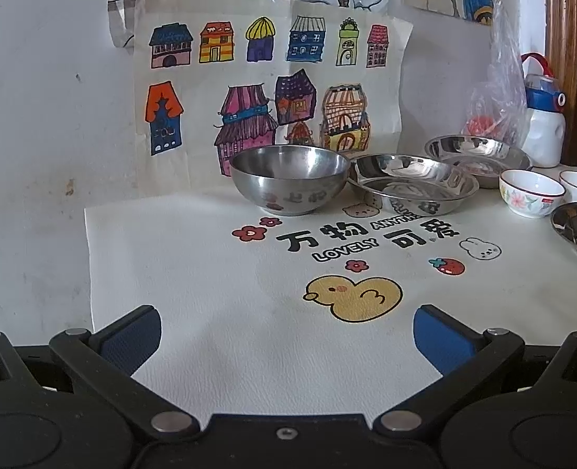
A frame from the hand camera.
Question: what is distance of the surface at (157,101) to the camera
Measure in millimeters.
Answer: About 399 millimeters.

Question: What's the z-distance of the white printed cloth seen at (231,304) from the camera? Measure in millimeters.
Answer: About 271 millimeters.

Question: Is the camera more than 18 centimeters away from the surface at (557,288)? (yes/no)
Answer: Yes.

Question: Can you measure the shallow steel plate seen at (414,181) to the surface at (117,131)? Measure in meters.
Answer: About 0.354 meters.

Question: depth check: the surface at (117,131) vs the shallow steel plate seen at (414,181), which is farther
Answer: The shallow steel plate seen at (414,181).

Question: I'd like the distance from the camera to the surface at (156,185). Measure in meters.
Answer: About 0.438 meters.

